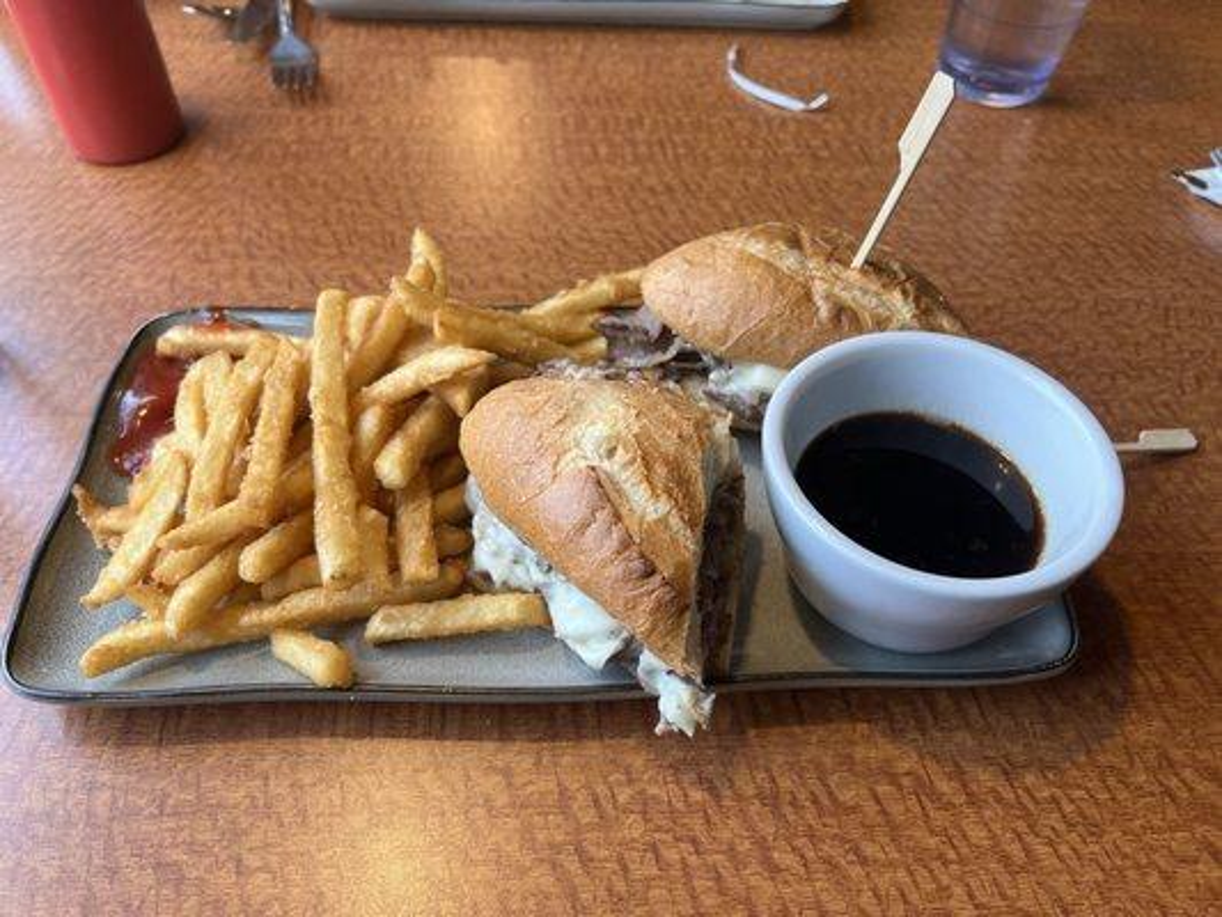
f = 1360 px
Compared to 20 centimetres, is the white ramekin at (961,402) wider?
No.
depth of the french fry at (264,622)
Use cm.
34.9 centimetres.
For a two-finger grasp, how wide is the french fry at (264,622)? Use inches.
0.3 inches.
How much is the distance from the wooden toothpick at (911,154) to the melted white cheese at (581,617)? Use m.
0.157 metres.
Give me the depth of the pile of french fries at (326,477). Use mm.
356 millimetres.
